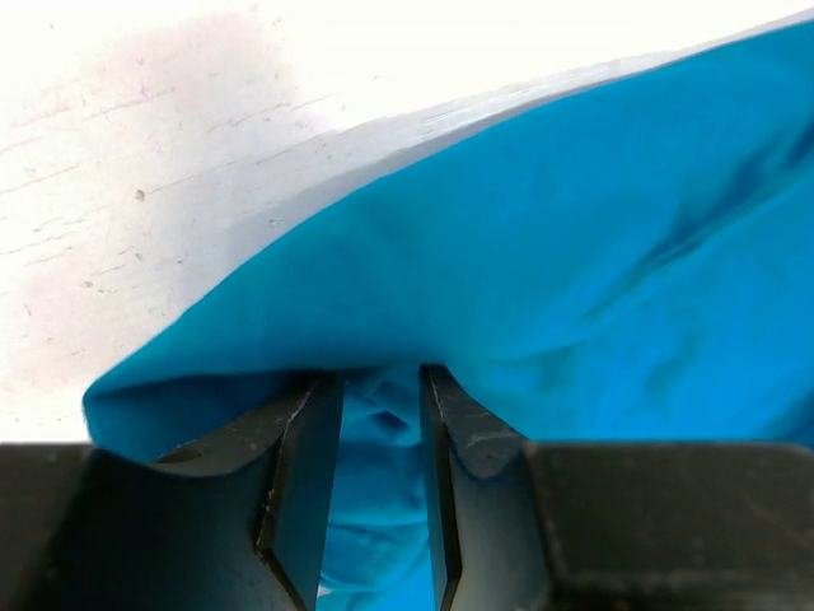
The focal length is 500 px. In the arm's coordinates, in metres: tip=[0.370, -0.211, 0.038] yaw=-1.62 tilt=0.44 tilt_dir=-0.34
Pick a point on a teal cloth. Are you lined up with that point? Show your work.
Teal cloth: at (600, 257)
Going straight down, the gripper lands at: (379, 366)
Error right in the picture: about 0.067 m
Error up in the picture: about 0.028 m
Picture right, in the arm's axes = (cos(yaw), sin(yaw)) = (cos(-1.62), sin(-1.62)) = (-0.049, -0.999)
Picture up, in the arm's axes = (-sin(yaw), cos(yaw)) = (0.999, -0.049)
Move = error right * picture right + error up * picture up = 0.067 * (-0.049, -0.999) + 0.028 * (0.999, -0.049) = (0.025, -0.068) m
Target = tip + move = (0.370, -0.211) + (0.025, -0.068) = (0.395, -0.279) m
Length of the move = sqrt(0.025^2 + (-0.068)^2) = 0.072 m
Lined up (within 0.02 m)? 0.072 >= 0.02, so no
